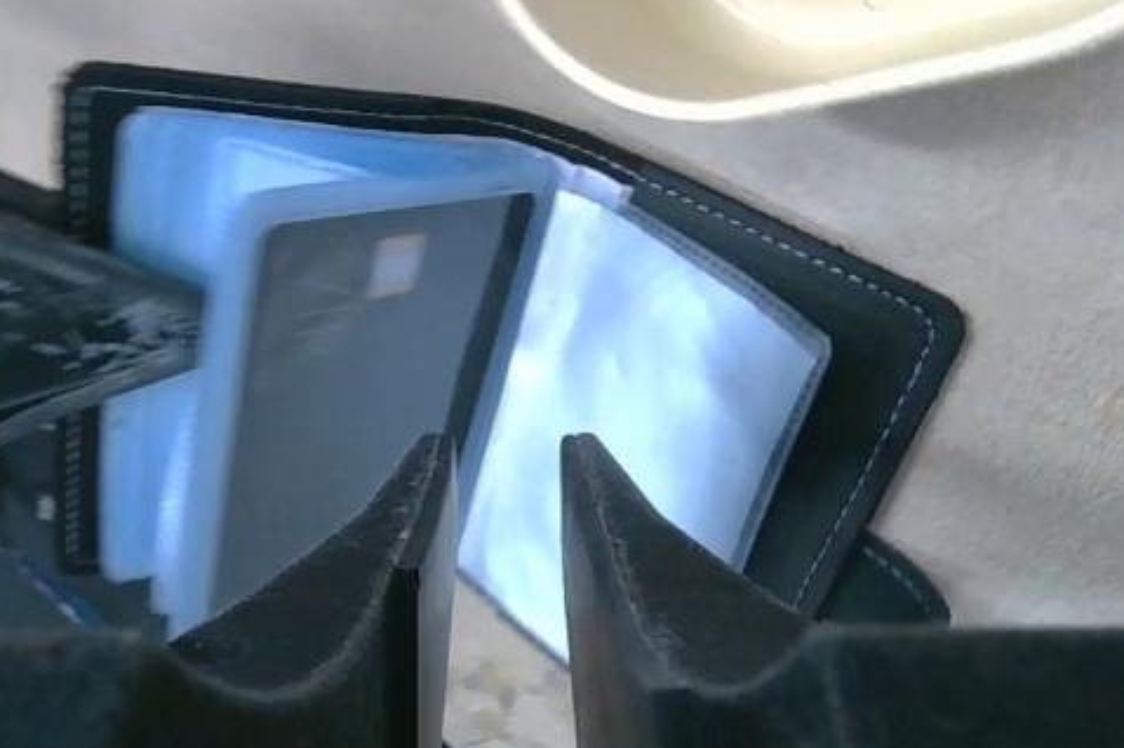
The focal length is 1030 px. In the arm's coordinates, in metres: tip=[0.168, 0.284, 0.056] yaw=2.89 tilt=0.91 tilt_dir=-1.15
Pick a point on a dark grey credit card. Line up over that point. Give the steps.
Dark grey credit card: at (358, 356)
Going straight down, the gripper lands at: (642, 397)
Gap right in the image ≈ -0.031 m
Gap up in the image ≈ 0.009 m
Image right, in the arm's axes = (cos(yaw), sin(yaw)) = (cos(2.89), sin(2.89)) = (-0.969, 0.249)
Image up, in the arm's axes = (-sin(yaw), cos(yaw)) = (-0.249, -0.969)
Move = gap right × image right + gap up × image up = -0.031 × (-0.969, 0.249) + 0.009 × (-0.249, -0.969) = (0.028, -0.016) m
Target = tip + move = (0.168, 0.284) + (0.028, -0.016) = (0.196, 0.268) m
Distance to move = √(0.028² + (-0.016)²) = 0.032 m
Lined up to begin with (within 0.02 m)? 0.032 ≥ 0.02, so no
